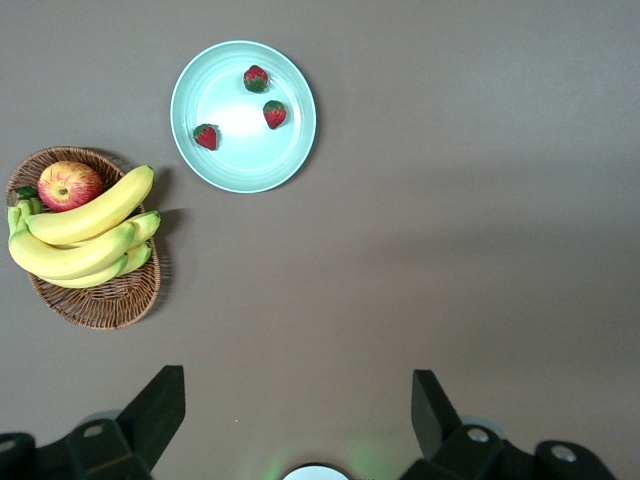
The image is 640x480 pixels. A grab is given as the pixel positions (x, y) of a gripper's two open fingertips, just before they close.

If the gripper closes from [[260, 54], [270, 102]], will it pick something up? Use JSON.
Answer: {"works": false, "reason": "blocked"}

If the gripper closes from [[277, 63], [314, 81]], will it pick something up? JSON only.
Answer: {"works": false, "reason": "misses"}

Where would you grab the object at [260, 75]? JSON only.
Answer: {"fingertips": [[246, 97], [268, 65]]}

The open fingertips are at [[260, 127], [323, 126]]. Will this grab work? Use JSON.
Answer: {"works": true}

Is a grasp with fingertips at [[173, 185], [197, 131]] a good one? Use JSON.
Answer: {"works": false, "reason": "finger_hits_object"}

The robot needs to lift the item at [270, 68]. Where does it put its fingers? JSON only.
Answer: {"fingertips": [[259, 121], [322, 120]]}

